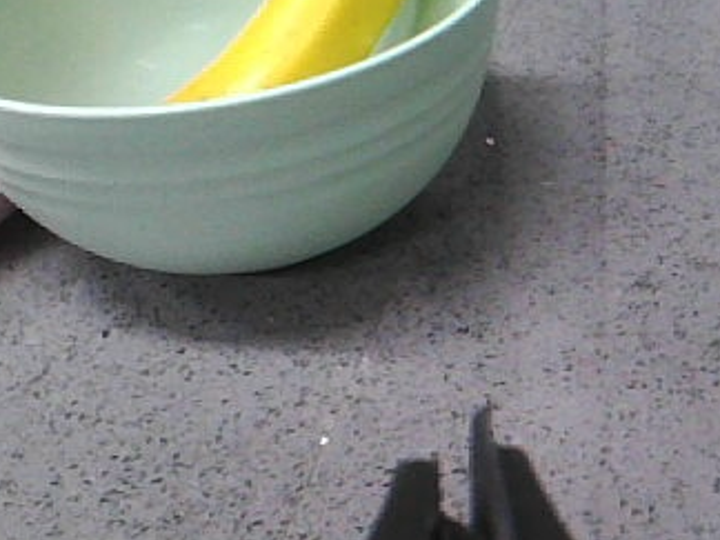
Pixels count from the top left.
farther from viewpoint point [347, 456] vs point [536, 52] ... Point [536, 52]
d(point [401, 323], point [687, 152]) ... 14.5 cm
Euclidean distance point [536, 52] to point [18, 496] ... 30.3 cm
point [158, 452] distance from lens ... 32.7 cm
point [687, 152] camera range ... 42.0 cm
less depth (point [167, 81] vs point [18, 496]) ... Point [18, 496]
